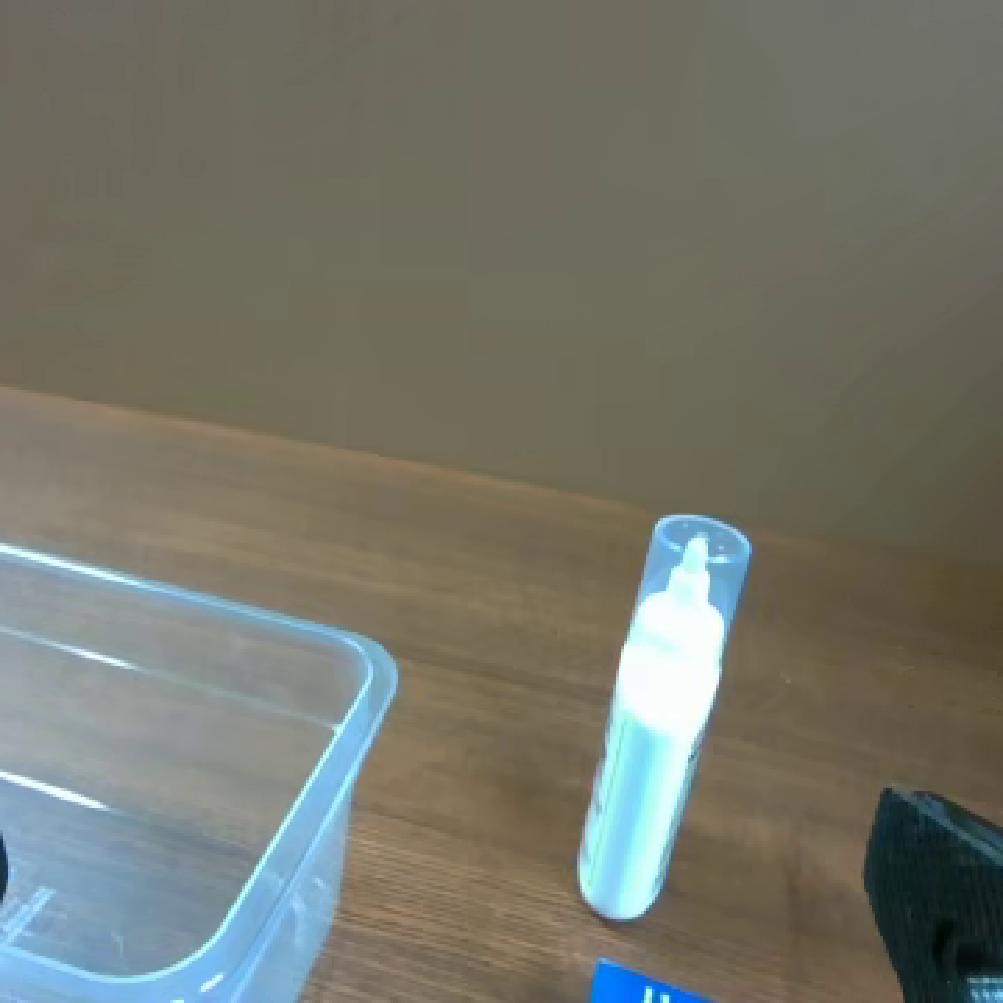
Judging by the image, how wide do you think the bottle at pixel (695, 575) is? Measure in centimeters. Round it. 3
